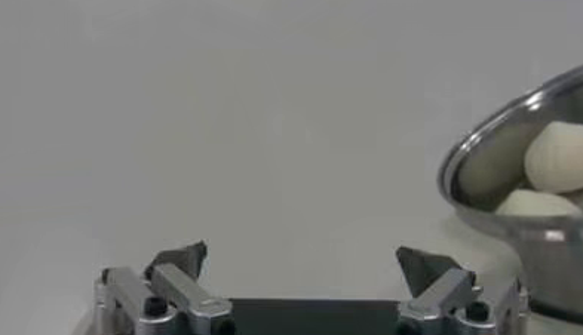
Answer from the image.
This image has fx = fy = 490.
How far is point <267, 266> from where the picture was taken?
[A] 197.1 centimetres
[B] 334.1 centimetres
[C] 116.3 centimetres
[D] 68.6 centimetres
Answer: [D]
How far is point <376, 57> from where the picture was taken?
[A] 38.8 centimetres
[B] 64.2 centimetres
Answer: [B]
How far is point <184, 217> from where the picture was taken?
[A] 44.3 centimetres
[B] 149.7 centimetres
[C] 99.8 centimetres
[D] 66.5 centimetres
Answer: [D]
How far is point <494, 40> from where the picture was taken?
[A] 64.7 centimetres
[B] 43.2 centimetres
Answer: [A]
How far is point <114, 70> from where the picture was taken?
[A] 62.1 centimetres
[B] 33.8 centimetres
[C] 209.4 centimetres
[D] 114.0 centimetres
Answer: [A]
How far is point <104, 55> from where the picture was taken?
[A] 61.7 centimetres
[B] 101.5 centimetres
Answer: [A]
